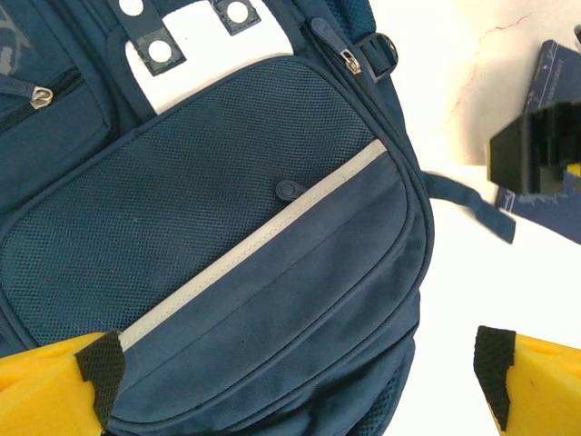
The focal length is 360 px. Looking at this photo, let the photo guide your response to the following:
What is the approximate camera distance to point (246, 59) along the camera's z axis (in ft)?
0.79

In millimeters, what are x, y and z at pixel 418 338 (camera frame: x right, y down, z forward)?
(109, 103, 303)

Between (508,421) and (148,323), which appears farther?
(148,323)

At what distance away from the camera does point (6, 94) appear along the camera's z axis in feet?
0.72

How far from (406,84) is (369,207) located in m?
0.17

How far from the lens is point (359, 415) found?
9.10 inches

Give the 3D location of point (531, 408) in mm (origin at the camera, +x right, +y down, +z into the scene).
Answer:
(49, 39, 73)

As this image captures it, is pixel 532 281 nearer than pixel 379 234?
No

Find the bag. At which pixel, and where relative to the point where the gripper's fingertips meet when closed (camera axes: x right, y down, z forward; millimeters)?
(227, 227), offset (-39, -29, 115)

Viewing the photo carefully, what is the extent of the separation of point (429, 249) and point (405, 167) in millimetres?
57

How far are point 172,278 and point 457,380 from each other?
0.841 ft

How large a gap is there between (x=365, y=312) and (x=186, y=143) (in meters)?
0.15

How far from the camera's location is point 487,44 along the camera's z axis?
0.35 m

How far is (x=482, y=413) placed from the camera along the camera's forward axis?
0.30 metres

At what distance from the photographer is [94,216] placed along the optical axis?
0.20 m

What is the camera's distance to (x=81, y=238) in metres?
0.20

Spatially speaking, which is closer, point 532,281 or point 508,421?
point 508,421

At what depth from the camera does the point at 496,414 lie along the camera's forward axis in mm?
85
